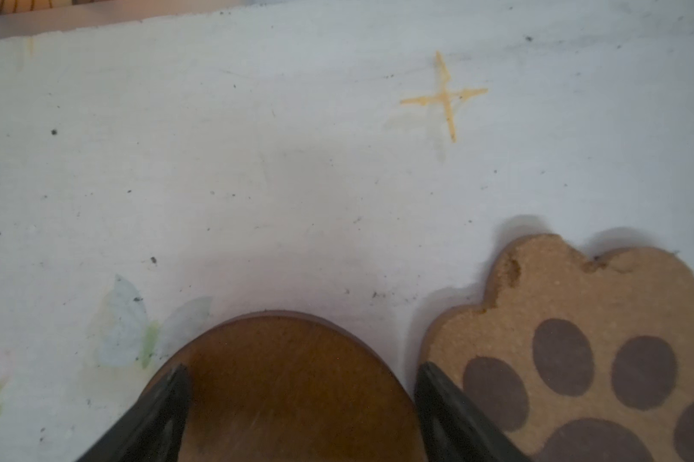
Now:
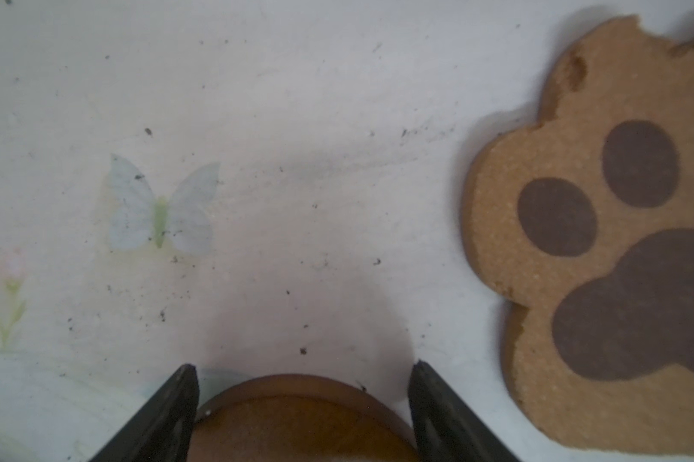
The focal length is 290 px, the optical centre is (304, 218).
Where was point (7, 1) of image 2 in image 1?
[53, 132]
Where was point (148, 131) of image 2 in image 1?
[153, 259]
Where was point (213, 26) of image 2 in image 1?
[224, 181]
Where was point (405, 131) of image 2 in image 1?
[375, 293]
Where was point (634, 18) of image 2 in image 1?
[556, 237]
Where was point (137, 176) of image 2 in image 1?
[136, 298]
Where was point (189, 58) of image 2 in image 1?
[200, 204]
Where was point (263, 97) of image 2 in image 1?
[258, 246]
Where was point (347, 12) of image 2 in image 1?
[335, 189]
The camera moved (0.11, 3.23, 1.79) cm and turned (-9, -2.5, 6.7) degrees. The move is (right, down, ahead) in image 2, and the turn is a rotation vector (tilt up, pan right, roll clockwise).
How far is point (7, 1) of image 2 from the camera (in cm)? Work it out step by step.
Match in image 1: (53, 132)
Lens distortion: small, but non-square pixels can throw off triangulation
Estimated depth ~ 10.5 cm
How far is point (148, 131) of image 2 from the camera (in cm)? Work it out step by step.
Match in image 1: (153, 259)
Lens distortion: small
Without the rotation = (153, 259) rotated by (9, 2.5, -6.7) degrees = (174, 229)
Disparity in y = 229 - 131 = 98 px
Pixels from centre = 229 - 218 = 11 px
Depth = (focal length * move down - pixels from centre * move ahead) / disparity = (290 * 3.23 - 11 * 1.79) / 98 = (936.7 - 19.69) / 98 = 917.01 / 98 = 9.4 cm
